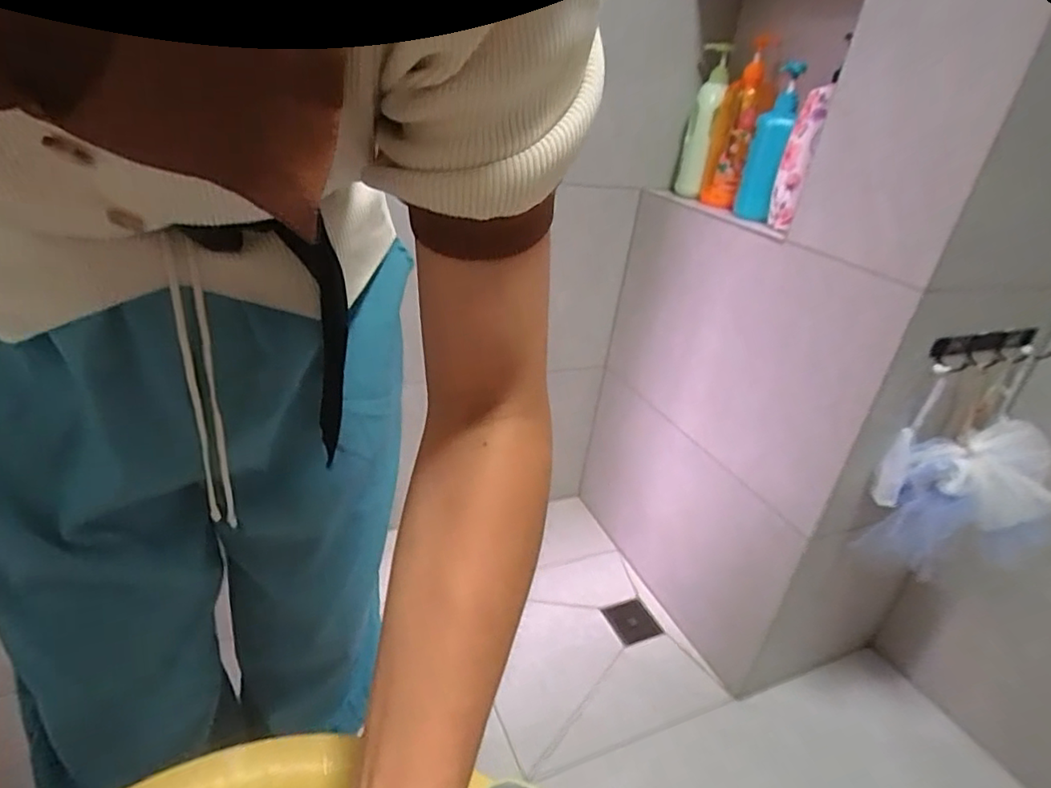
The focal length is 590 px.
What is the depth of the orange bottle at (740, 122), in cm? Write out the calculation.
Endpoints: (770, 35), (705, 205)
True size ≈ 31.3 cm
Apparent size = √((770 - 705)² + (205 - 35)²) = 182 px
Distance = focal length × true size / apparent size = 590 × 31.3 / 182 = 101.5 cm
